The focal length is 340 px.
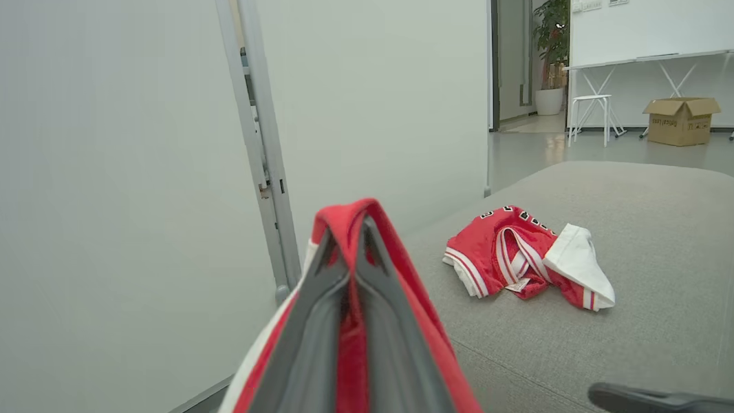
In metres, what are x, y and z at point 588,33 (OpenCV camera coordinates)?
(2.178, -1.704, 3.396)

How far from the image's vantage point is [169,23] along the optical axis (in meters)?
0.585

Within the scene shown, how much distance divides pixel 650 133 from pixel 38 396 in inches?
156.18

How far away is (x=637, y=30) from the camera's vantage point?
121.86 inches

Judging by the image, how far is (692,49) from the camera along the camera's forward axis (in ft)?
9.354

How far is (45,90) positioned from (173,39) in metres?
0.228

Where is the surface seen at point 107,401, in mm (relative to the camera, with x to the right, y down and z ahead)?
(-495, 376, 591)

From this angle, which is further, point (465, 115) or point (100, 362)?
point (465, 115)

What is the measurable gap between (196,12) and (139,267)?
50.1cm

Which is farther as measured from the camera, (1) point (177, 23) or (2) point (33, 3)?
(1) point (177, 23)

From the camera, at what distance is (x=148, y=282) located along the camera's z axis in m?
0.619

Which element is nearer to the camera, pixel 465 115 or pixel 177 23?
pixel 177 23

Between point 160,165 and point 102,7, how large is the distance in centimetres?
27.6

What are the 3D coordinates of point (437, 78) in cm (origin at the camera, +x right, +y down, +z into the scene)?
(23.1, -42.4, 113.2)

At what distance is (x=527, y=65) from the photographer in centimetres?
497.0

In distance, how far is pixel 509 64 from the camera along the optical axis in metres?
4.650

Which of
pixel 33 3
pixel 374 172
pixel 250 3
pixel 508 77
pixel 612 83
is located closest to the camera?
pixel 33 3

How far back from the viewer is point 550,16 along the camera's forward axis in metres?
4.730

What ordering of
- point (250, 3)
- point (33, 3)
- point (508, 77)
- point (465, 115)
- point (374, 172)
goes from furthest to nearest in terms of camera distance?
point (508, 77)
point (465, 115)
point (374, 172)
point (250, 3)
point (33, 3)

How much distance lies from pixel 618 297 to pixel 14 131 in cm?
91.2

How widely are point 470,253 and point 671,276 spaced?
0.291 m

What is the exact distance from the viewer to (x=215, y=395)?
79.6 centimetres

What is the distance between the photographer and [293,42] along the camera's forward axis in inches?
29.99
